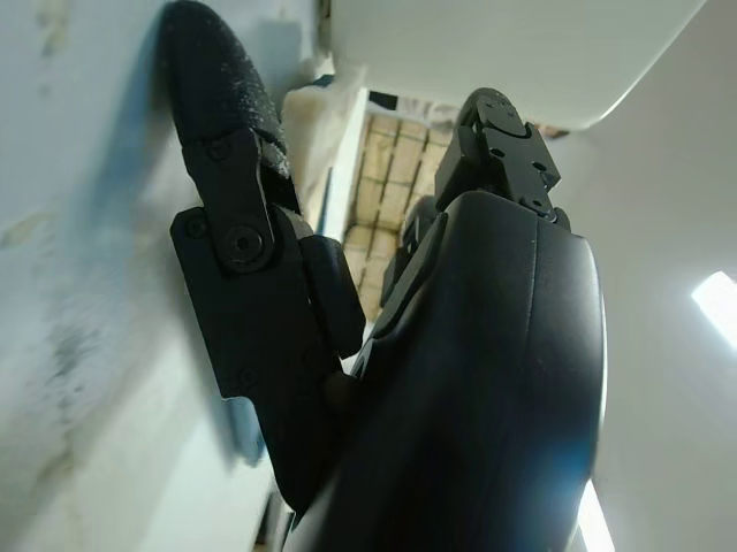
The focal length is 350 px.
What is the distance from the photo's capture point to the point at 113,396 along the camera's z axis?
82mm

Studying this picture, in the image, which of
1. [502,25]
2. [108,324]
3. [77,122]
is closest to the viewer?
[77,122]

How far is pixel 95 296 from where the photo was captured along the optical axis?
0.222ft

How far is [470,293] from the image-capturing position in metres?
0.062

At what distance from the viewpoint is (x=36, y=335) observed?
5.6 centimetres

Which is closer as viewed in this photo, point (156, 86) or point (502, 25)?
point (156, 86)

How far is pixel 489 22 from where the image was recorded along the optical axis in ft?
0.542

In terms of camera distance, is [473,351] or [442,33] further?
[442,33]

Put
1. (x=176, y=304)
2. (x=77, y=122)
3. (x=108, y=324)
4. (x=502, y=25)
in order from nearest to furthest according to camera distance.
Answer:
1. (x=77, y=122)
2. (x=108, y=324)
3. (x=176, y=304)
4. (x=502, y=25)

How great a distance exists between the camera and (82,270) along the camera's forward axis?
6.3cm

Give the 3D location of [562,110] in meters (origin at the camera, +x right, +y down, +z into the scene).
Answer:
(0.121, -0.093, 0.201)

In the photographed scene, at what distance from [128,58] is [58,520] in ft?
0.312

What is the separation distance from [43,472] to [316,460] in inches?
2.06

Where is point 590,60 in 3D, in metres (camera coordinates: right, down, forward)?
(0.119, -0.107, 0.173)

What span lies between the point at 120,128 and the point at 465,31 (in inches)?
6.77

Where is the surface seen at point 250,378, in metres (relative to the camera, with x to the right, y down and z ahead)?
(-0.022, 0.023, 0.074)

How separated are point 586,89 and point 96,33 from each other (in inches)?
8.78

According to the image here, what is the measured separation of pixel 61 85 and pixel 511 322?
0.081 meters

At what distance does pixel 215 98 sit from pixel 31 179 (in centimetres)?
3.7

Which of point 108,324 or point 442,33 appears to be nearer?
point 108,324

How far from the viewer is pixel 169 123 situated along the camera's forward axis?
78 mm

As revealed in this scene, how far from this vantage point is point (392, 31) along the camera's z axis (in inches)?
6.81

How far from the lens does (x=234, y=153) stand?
72mm
